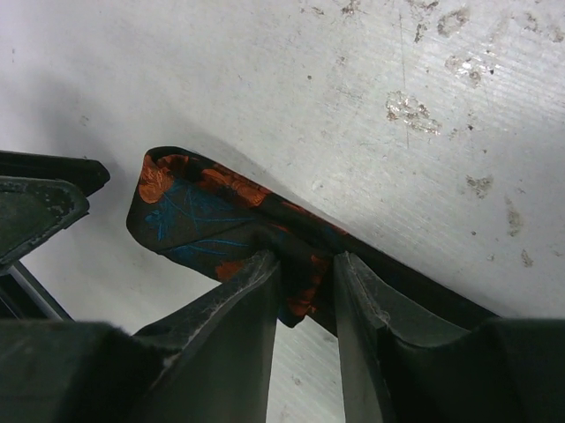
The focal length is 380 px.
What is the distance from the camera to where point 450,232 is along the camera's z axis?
5.30 inches

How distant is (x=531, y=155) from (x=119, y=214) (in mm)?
214

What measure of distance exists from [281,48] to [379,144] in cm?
6.0

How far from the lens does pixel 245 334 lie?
0.270ft

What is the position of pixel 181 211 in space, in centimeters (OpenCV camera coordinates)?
(-4.1, 0.0, 16.2)

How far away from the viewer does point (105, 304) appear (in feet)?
0.851

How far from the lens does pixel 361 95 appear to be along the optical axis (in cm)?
14.5

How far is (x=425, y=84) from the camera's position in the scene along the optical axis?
132mm

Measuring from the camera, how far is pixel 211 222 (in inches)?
6.24

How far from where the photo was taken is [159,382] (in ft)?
0.148

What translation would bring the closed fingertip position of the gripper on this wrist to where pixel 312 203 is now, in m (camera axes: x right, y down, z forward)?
(0.004, -0.022, 0.015)

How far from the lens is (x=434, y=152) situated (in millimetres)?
133

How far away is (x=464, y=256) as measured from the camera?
5.23 inches

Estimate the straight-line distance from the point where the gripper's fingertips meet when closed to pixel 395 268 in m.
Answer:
0.035

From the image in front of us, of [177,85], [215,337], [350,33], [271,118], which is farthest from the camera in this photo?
[177,85]

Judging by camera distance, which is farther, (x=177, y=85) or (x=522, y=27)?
(x=177, y=85)

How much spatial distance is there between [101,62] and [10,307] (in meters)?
0.229

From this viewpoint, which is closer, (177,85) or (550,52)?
(550,52)

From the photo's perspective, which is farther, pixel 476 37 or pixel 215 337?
pixel 476 37

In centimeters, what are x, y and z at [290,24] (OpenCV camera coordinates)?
(0.4, -7.7, 15.7)

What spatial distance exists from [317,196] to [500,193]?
0.070 metres

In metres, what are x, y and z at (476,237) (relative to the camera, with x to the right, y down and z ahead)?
(0.069, 0.009, 0.130)

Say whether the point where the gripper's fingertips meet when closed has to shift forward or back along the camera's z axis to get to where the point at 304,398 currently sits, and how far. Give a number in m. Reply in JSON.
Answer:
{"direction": "forward", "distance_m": 0.033}

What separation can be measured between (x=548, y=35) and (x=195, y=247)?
0.146 metres

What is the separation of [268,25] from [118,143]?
0.116 meters

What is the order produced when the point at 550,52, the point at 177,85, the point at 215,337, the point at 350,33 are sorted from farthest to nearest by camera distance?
the point at 177,85, the point at 350,33, the point at 550,52, the point at 215,337

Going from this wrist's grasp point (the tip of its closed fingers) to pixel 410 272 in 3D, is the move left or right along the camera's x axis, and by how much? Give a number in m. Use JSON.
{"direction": "right", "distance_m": 0.040}
